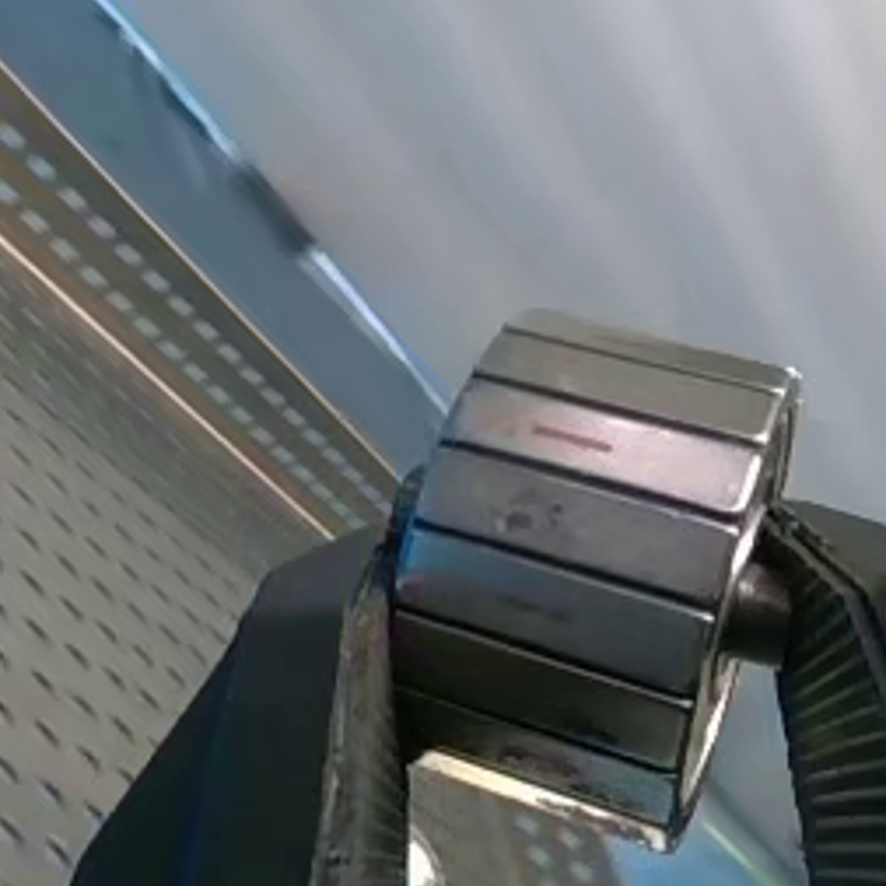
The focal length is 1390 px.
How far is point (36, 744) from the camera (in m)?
0.343
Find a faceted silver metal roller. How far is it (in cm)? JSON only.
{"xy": [604, 478], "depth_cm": 9.4}
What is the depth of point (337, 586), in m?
0.089
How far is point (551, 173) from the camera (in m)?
0.844
